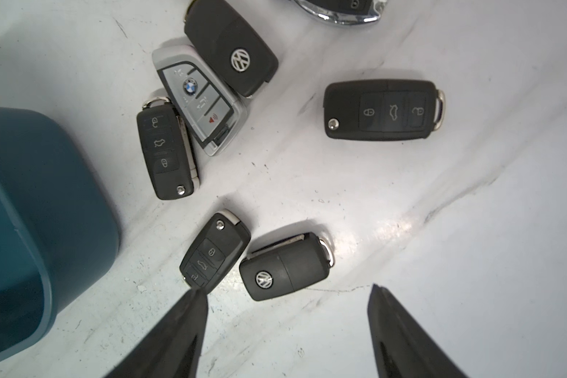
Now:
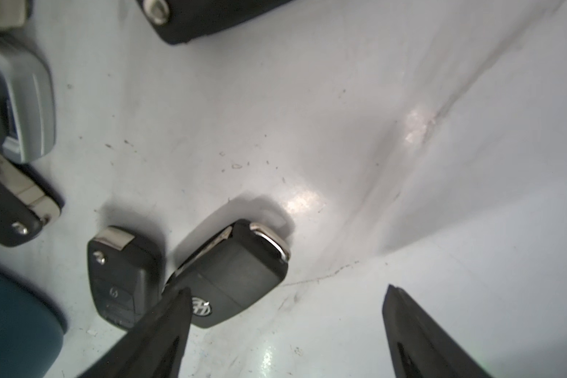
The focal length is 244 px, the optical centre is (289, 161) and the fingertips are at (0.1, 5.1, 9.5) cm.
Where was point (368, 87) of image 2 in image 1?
[404, 186]
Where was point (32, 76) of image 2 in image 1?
[242, 119]
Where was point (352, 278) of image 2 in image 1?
[361, 297]
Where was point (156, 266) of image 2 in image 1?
[246, 244]
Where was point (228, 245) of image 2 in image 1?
[304, 243]
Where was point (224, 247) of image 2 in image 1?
[301, 243]
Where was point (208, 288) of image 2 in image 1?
[279, 268]
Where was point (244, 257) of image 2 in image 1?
[311, 254]
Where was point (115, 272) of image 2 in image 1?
[222, 238]
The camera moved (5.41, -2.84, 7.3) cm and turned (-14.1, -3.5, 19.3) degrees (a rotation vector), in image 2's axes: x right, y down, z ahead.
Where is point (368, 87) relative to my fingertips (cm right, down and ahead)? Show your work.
Match in image 1: (404, 186)
Lens distortion: small
Corrected for the turn = (404, 186) rotated by (14.1, 3.5, -19.3) degrees = (417, 82)
Disparity in x = 417 - 368 = 49 px
Pixels from centre = 417 - 289 = 128 px
Depth = (focal length * move right - pixels from centre * move ahead) / disparity = (244 * 5.41 - 128 * 7.3) / 49 = (1320.04 - 934.4) / 49 = 385.64 / 49 = 7.9 cm
Right of the camera: about 2.6 cm
Down from the camera: about -2.2 cm
From the fingertips = (right, down, depth) - fingertips = (2.6, -2.2, 7.9) - (0.1, 5.1, 9.5) = (2.5, -7.3, -1.6) cm
Would closing now pinch that exact spot? no
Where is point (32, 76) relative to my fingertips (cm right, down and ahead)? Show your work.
Match in image 1: (242, 119)
Lens distortion: small
Corrected for the turn = (242, 119) rotated by (14.1, 3.5, -19.3) degrees = (232, 72)
Disparity in x = 232 - 32 = 200 px
Pixels from centre = 232 - 289 = -57 px
Depth = (focal length * move right - pixels from centre * move ahead) / disparity = (244 * 5.41 - (-57) * 7.3) / 200 = (1320.04 - (-416.1)) / 200 = 1736.14 / 200 = 8.7 cm
Right of the camera = (x - centre x) * depth / focal length = (32 - 289) * 8.7 / 244 = -9.2 cm
Down from the camera = (y - centre y) * depth / focal length = (76 - 161) * 8.7 / 244 = -3.0 cm
From the fingertips = (right, down, depth) - fingertips = (-9.2, -3.0, 8.7) - (0.1, 5.1, 9.5) = (-9.3, -8.1, -0.8) cm
Would closing now pinch that exact spot? no
